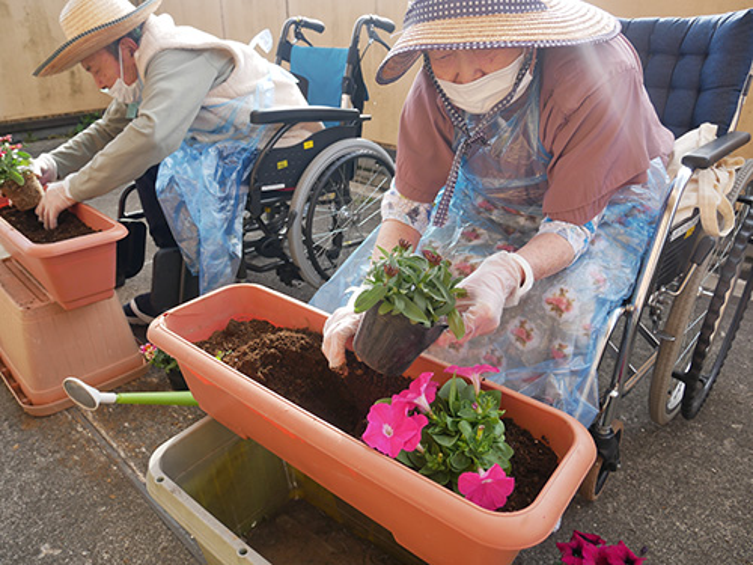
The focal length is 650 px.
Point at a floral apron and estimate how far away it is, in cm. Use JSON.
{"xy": [556, 300], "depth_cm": 96.1}
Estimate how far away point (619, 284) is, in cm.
97.5
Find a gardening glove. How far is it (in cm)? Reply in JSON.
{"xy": [491, 293], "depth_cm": 85.2}
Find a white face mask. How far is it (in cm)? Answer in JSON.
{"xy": [487, 89], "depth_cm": 92.6}
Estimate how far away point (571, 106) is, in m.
0.893
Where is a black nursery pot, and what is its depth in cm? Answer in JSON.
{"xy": [392, 341], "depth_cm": 74.8}
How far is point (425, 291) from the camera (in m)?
0.729
